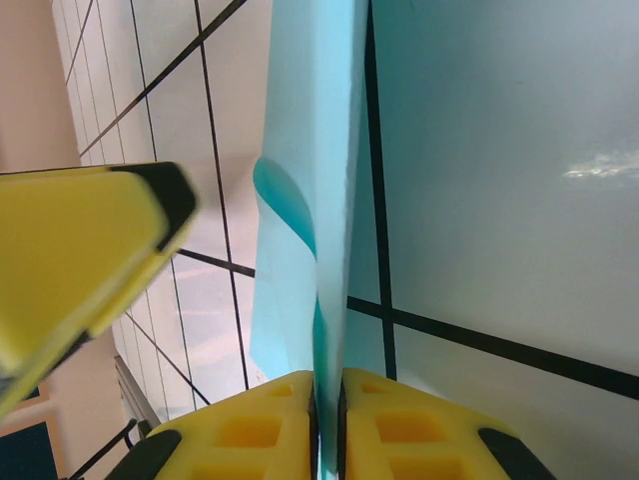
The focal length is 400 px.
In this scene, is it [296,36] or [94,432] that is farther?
[94,432]

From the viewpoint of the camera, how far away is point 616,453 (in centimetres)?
6.5

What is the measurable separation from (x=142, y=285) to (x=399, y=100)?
0.096m

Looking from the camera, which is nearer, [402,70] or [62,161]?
[402,70]

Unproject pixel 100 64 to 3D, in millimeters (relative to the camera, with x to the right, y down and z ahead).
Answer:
(-192, -157, 342)

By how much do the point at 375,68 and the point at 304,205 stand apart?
0.158 feet

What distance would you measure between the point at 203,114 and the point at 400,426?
0.157 m

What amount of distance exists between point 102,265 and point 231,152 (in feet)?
0.310

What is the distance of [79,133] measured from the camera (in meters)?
0.529

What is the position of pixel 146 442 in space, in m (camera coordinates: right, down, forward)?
(-0.027, 0.031, 0.061)

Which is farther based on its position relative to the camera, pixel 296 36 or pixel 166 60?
pixel 166 60

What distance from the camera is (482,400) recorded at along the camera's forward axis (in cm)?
8.5

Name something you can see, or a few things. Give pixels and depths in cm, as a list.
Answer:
- thin doubled paper (309,121): 11.6 cm

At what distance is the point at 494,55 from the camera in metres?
0.070

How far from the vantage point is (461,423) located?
64mm

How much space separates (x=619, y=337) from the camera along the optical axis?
62 millimetres

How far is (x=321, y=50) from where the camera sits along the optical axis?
10.2 cm

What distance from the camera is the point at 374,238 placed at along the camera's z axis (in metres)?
0.102
